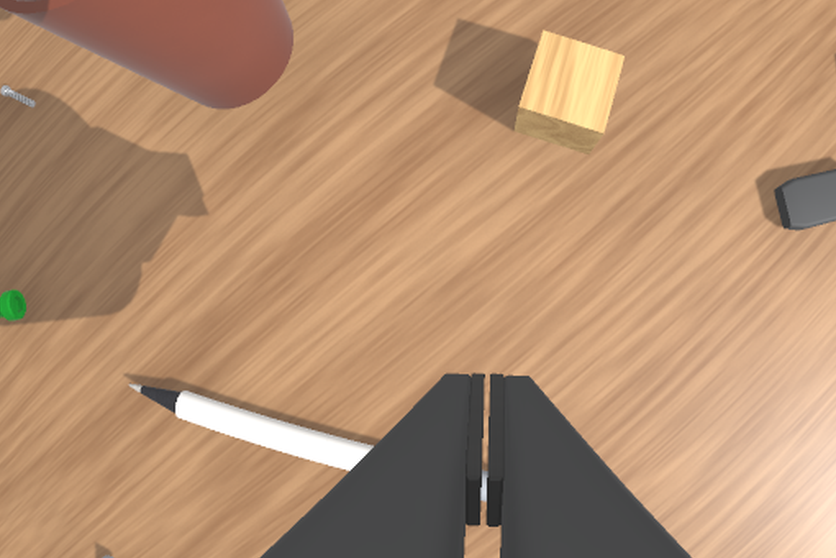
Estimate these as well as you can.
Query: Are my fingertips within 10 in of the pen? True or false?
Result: true
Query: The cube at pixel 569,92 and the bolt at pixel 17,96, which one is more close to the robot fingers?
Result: cube
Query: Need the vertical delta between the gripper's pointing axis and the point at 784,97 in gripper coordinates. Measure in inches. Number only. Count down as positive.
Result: -0.5
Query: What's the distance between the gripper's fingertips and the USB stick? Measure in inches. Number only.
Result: 6.5
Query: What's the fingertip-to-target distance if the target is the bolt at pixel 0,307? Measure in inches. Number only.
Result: 8.4
